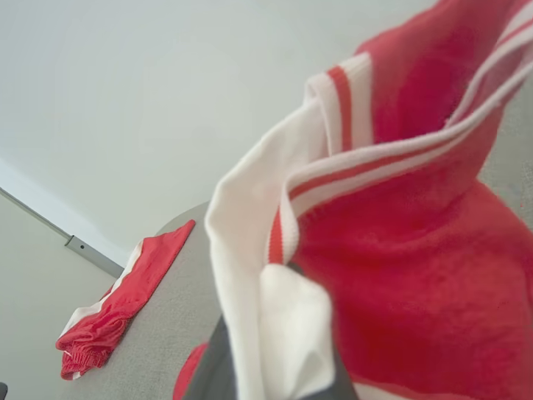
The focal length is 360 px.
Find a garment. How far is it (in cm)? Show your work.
Pixel: (96, 325)
Edge pixels: (62, 377), (159, 235)
Size in the image = √((159 − 62)² + (377 − 235)²) = 172 px
Physical size ≈ 24.4 cm
Depth = focal length × physical size ÷ size in the image = 360 × 24.4 ÷ 172 = 51.1 cm
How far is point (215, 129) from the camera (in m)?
0.686
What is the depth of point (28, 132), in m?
0.901
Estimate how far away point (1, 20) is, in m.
0.653
